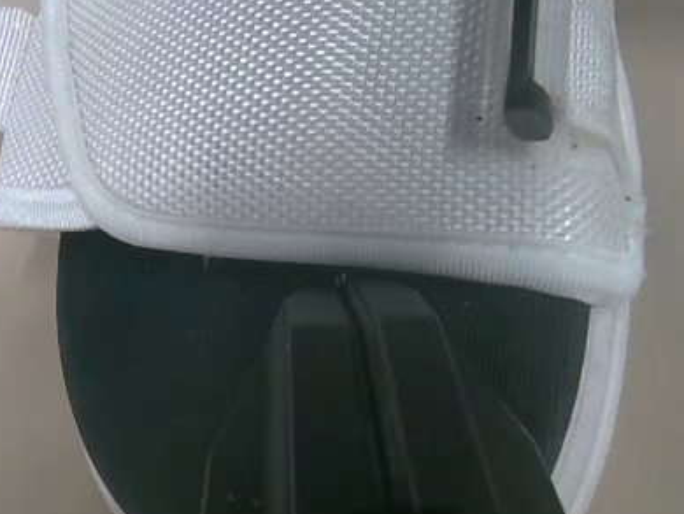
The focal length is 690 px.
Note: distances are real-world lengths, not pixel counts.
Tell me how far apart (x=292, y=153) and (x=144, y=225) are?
26 mm

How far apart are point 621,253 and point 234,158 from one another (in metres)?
0.054

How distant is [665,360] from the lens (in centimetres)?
9.3

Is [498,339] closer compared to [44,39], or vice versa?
[498,339]

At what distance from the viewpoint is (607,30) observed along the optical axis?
3.72 inches

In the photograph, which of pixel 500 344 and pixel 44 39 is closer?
pixel 500 344

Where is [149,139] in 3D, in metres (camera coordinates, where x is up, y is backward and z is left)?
(0.018, -0.103, 0.029)

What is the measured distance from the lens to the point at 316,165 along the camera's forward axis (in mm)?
93

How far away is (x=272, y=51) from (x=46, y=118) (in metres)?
0.059

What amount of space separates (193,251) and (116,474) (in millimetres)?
41

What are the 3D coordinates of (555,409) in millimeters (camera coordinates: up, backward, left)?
(-21, -94, -28)

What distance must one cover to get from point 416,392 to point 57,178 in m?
0.089

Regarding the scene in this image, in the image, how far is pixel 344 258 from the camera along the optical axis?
0.301ft

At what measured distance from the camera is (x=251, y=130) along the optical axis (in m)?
0.096

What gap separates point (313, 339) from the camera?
6.5 centimetres

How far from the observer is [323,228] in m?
0.092

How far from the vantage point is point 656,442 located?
0.090 meters

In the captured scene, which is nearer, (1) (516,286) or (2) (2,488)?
(1) (516,286)

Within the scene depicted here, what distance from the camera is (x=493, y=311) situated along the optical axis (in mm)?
93

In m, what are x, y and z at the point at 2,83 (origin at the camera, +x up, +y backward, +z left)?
(0.034, -0.130, 0.066)

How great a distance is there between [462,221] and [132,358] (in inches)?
2.28
